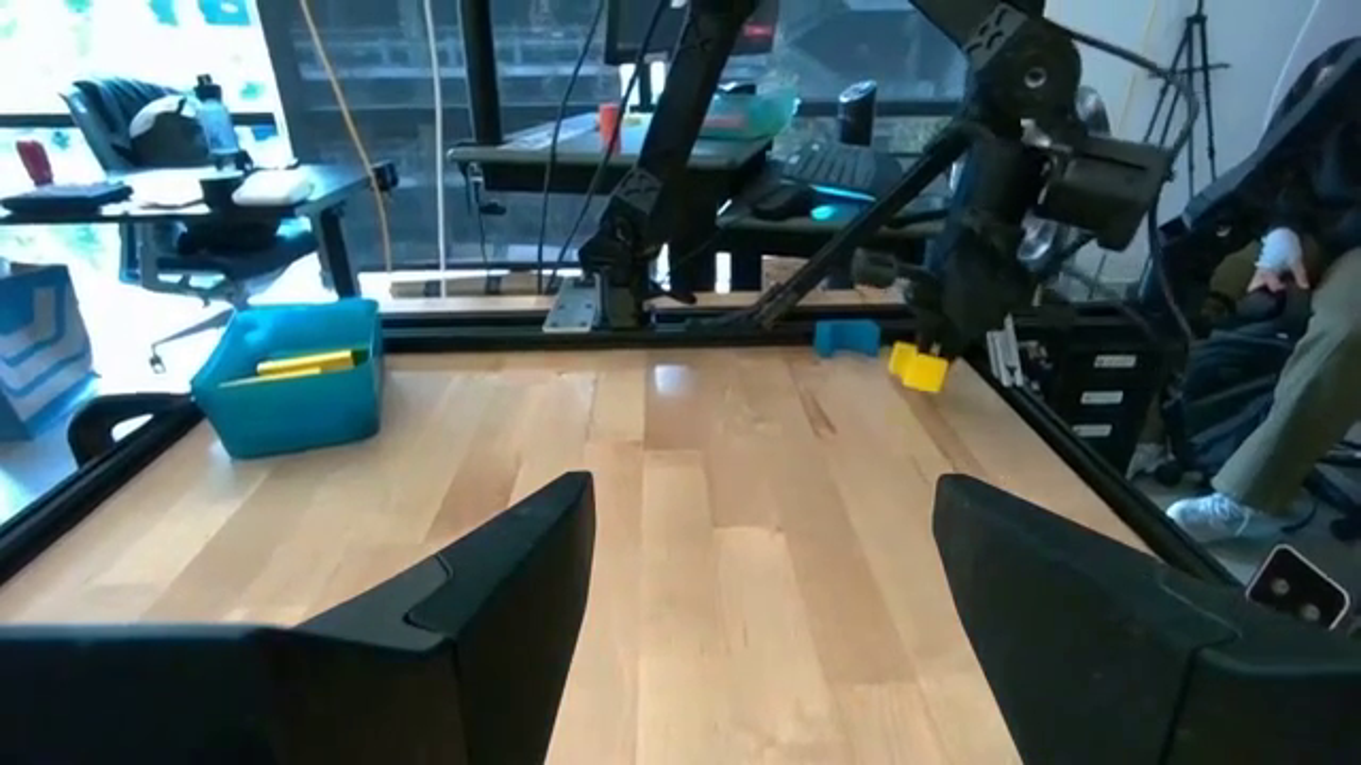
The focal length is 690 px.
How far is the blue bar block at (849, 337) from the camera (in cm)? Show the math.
True size ≈ 6.6 cm
Edges: (815, 337), (879, 337)
Size in the image = 879 - 815 = 64 px
Distance = focal length * true size / size in the image = 690 * 6.6 / 64 = 71.2 cm
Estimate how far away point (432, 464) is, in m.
0.528
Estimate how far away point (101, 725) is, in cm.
3.7
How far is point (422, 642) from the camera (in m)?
0.057
